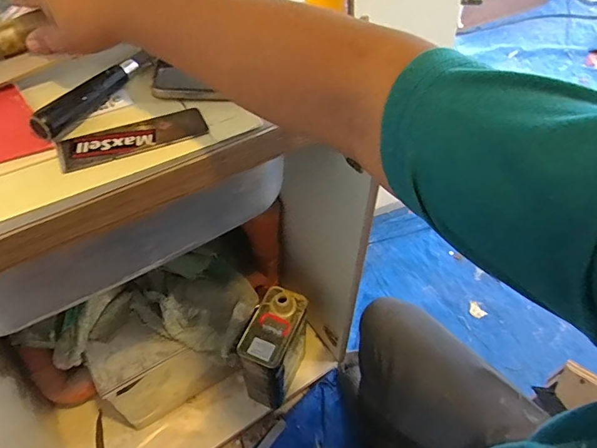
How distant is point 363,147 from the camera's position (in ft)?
0.946

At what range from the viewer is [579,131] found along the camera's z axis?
0.641 feet

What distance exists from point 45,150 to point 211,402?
0.759 metres

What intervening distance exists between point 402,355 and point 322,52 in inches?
19.46

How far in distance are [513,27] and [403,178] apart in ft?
8.142

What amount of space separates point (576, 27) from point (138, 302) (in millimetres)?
2475

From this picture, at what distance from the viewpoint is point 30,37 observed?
1.404 feet

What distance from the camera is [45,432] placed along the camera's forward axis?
860 mm

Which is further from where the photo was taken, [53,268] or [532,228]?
[53,268]

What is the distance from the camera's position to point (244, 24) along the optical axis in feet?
0.931

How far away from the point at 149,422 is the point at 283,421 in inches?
12.40

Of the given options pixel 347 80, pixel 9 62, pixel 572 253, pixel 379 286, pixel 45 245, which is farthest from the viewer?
pixel 379 286

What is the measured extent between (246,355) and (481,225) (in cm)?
66.2

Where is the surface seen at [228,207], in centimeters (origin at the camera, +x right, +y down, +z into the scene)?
(-8.2, -1.9, 50.0)

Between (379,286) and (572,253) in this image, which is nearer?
(572,253)

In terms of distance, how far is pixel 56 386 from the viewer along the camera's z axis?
3.008 feet

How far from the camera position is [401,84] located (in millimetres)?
245

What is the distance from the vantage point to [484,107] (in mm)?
224

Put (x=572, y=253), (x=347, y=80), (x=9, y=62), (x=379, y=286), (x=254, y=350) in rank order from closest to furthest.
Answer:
(x=572, y=253)
(x=347, y=80)
(x=9, y=62)
(x=254, y=350)
(x=379, y=286)

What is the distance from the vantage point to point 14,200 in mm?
353

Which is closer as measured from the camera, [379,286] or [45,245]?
[45,245]

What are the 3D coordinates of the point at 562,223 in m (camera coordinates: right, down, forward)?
(0.120, 0.000, 0.195)

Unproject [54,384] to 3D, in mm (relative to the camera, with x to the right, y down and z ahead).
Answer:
(-520, 342, 916)
